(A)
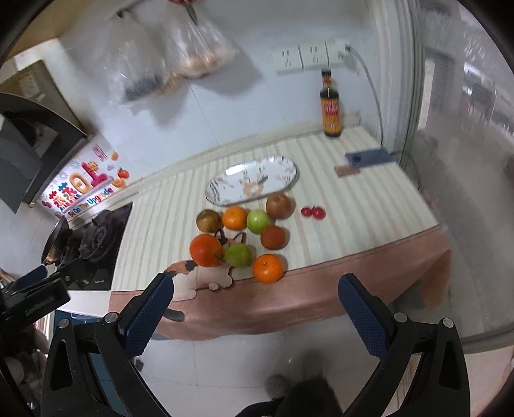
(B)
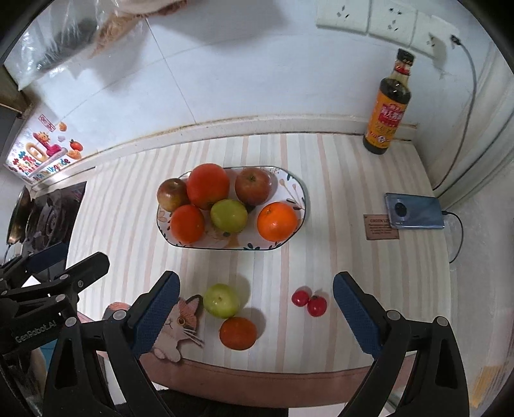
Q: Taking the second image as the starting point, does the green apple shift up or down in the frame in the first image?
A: up
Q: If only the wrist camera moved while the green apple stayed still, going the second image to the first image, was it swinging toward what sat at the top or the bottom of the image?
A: the bottom
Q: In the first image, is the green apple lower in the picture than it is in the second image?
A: no
